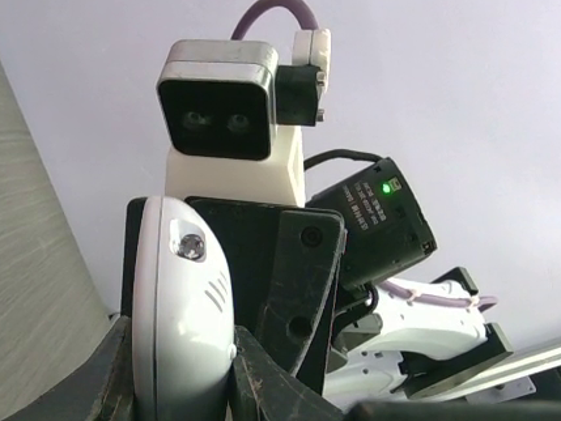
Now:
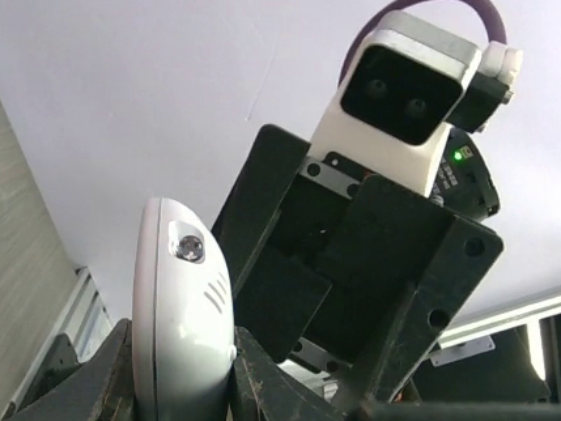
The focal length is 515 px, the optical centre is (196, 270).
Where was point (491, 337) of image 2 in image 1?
[529, 380]
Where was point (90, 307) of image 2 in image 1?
hidden
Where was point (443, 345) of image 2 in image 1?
[479, 388]
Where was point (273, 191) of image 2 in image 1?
moved
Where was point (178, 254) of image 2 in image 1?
moved
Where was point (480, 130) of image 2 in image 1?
moved
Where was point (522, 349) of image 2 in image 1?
out of view
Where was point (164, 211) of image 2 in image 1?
moved
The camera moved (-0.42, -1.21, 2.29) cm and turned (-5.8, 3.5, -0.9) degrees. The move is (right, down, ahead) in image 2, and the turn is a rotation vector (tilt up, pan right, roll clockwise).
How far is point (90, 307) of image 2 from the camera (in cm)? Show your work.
Match in image 1: hidden, so can't triangulate
Estimated depth ≈ 74.6 cm
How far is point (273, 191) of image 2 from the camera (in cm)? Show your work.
Match in image 1: it moved, so can't triangulate
Estimated depth ≈ 21.3 cm
